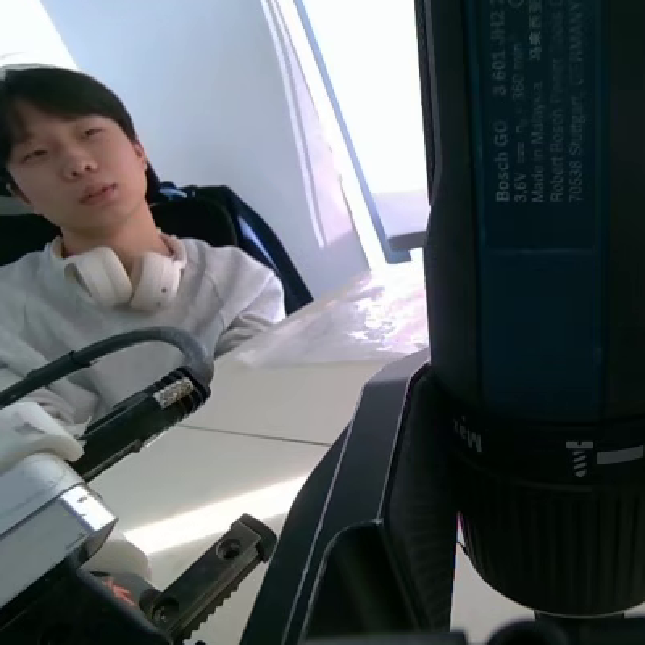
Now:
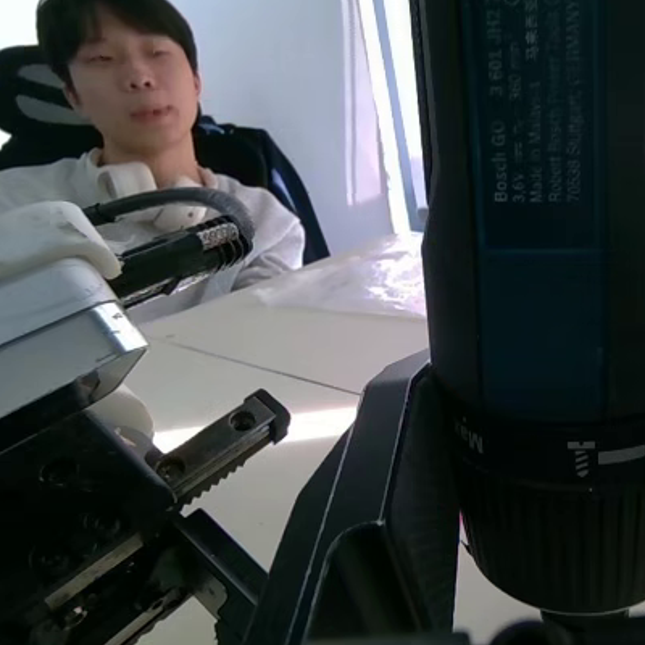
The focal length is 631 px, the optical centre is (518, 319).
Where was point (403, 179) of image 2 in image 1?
[370, 212]
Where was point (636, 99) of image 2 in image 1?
on the gripper
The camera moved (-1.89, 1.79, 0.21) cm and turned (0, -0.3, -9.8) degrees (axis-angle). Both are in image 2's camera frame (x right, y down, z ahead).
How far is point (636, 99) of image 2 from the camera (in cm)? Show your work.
Match in image 1: it moves with the camera, so can't triangulate
Estimated depth ≈ 6.4 cm
